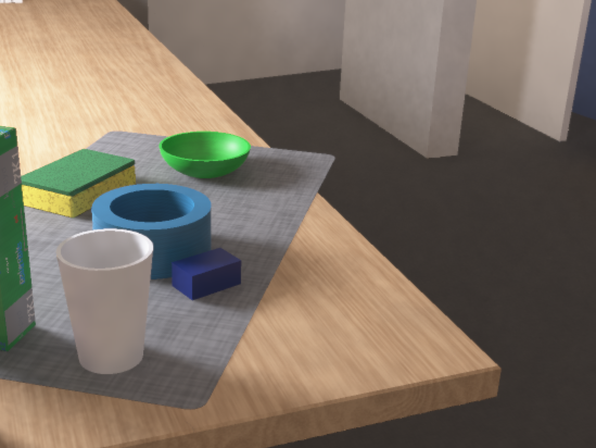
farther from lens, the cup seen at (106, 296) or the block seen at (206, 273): block
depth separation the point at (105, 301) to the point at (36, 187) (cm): 28.0
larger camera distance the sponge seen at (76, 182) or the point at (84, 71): point at (84, 71)
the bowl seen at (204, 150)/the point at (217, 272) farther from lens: bowl seen at (204, 150)
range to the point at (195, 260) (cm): 73.9
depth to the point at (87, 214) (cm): 87.3
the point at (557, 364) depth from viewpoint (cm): 179.9
